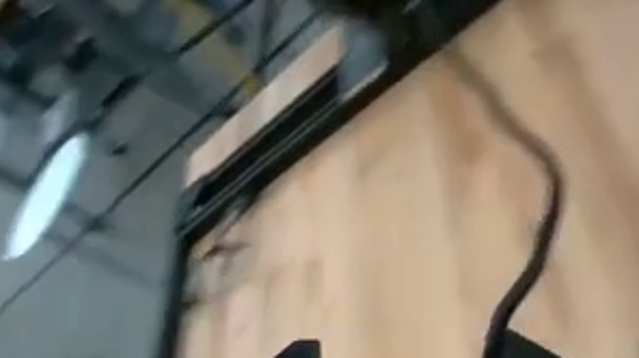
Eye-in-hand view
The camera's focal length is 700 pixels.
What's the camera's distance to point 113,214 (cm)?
349.2 centimeters
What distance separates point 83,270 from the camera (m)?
3.419 meters
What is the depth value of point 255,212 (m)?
0.759 meters
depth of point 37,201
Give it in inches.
80.3 inches
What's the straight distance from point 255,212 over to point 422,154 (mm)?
237 millimeters
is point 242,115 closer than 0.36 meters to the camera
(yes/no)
no
